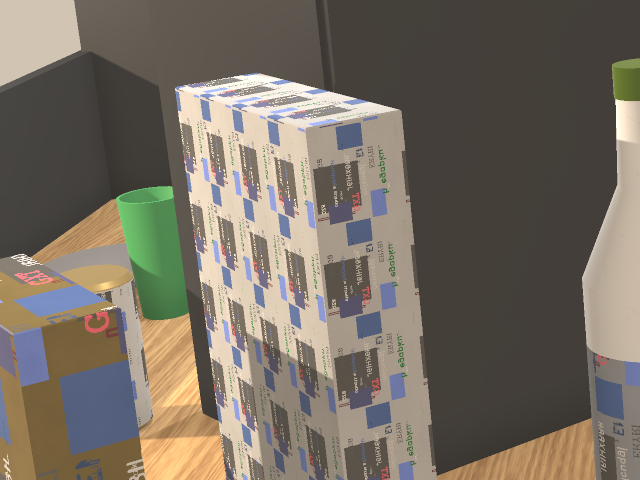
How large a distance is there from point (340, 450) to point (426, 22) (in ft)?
1.018

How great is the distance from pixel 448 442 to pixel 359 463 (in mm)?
240

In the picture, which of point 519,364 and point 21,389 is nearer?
point 21,389

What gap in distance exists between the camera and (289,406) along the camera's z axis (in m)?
0.955

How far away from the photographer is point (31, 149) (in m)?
1.849

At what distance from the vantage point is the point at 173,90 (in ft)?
3.987

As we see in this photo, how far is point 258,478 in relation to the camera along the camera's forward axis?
1032mm

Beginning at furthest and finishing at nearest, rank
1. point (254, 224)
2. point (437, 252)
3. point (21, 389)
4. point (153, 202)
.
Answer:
point (153, 202)
point (437, 252)
point (254, 224)
point (21, 389)

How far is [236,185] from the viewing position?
962mm

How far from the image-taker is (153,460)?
1.214 metres

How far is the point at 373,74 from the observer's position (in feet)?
3.447

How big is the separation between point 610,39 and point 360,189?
35.5 centimetres

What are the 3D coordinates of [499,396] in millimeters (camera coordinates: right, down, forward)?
(124, 108, 1151)

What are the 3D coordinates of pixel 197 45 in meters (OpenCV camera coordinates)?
(-0.086, -0.137, 1.169)

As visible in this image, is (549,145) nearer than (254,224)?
No

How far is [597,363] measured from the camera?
2.917ft

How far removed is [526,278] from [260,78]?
0.826ft
